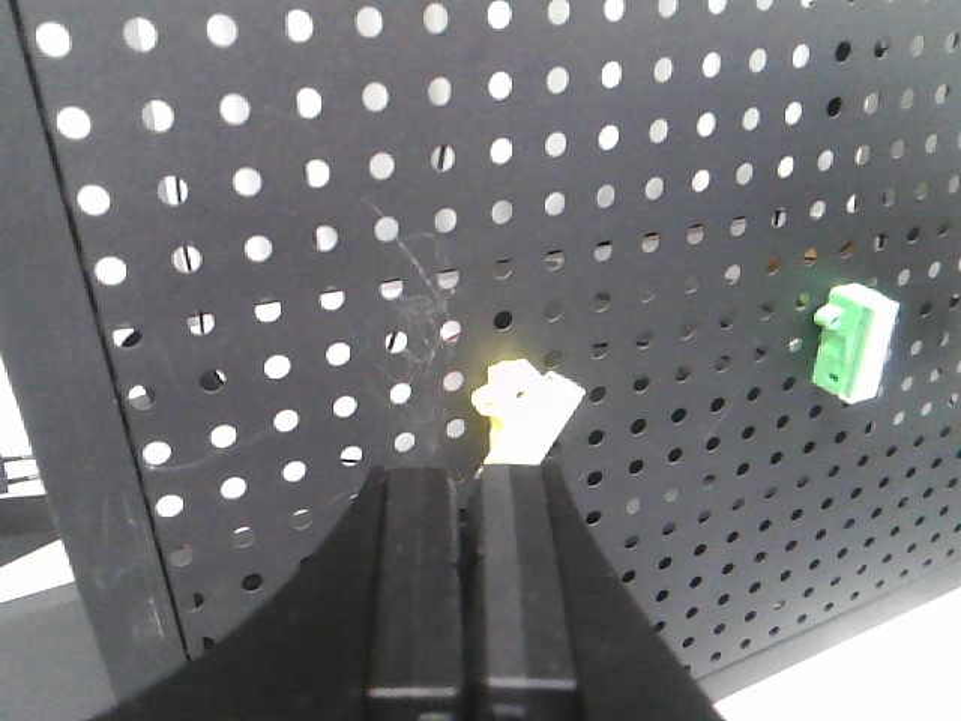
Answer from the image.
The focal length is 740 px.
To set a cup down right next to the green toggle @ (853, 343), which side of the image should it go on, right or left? right
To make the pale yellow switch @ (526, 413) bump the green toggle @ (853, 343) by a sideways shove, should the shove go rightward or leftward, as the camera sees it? rightward
